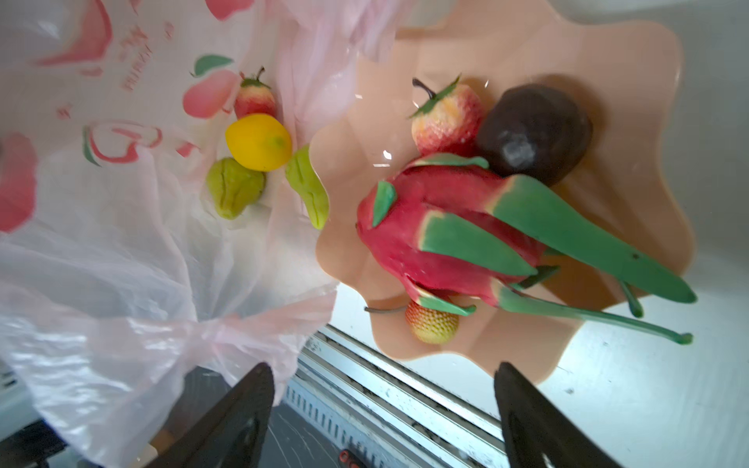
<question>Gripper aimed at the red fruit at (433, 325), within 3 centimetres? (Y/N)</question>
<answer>N</answer>
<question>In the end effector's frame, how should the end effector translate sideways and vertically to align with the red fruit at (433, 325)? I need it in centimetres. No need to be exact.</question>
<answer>4 to the right, then 5 down</answer>
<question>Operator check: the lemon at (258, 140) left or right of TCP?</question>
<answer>left</answer>
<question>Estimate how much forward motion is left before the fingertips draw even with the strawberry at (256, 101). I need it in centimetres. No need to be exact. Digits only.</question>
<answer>30</answer>
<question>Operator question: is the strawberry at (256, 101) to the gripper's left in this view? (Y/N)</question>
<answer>Y</answer>
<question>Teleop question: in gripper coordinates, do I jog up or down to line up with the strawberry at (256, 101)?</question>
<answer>up</answer>
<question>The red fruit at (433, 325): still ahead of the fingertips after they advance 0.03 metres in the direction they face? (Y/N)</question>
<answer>Y</answer>
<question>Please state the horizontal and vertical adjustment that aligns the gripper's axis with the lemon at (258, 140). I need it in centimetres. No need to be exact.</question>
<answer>14 to the left, then 4 up</answer>
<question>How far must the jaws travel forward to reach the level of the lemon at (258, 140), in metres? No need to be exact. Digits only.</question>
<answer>0.25</answer>
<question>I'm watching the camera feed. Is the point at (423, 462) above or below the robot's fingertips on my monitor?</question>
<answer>below</answer>
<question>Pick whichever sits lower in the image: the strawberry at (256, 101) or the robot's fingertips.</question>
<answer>the robot's fingertips</answer>
